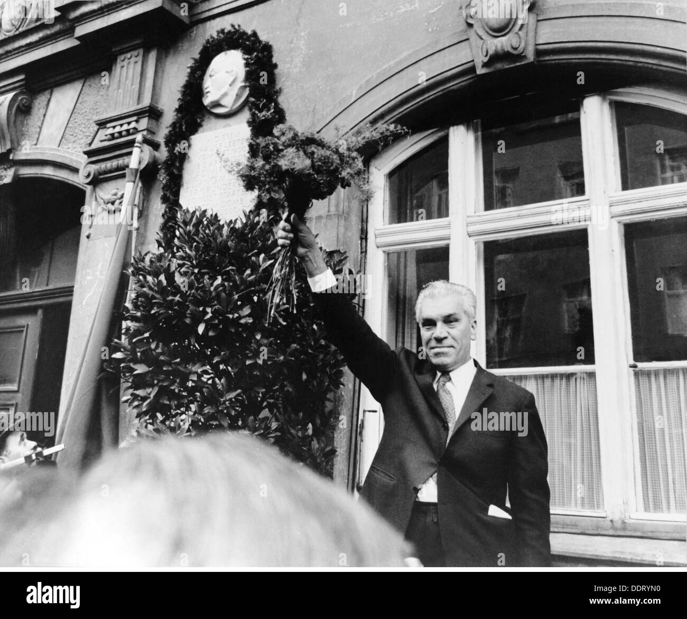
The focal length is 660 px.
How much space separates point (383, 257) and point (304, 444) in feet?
3.53

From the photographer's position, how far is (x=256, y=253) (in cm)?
316

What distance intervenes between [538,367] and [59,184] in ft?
12.7

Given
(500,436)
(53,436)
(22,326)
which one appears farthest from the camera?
(22,326)

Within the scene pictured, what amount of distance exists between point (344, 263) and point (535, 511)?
1472mm

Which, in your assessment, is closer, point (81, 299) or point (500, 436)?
point (500, 436)

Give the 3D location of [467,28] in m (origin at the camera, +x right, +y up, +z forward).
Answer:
(0.63, 1.43, 3.36)

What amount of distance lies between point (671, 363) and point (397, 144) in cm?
177

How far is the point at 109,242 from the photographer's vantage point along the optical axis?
4434mm

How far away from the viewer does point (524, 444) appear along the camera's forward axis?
2.71 meters

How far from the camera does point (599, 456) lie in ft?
9.21

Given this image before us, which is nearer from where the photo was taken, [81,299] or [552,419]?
[552,419]

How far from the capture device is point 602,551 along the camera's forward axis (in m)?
2.70

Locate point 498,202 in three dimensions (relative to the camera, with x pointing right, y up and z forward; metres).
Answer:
(0.77, 0.53, 3.28)

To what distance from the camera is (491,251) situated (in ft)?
10.6

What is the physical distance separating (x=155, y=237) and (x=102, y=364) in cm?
88

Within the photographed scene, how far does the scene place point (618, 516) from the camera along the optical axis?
2.73 m

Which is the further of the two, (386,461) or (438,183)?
(438,183)

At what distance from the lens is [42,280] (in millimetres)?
5207

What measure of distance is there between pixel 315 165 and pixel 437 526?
1517 millimetres

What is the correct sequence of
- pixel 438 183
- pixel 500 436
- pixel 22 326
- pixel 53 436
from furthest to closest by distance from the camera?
pixel 22 326 → pixel 53 436 → pixel 438 183 → pixel 500 436

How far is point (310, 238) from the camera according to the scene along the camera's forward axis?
9.07 feet

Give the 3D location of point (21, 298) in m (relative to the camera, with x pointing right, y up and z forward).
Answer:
(-2.48, 0.08, 5.06)
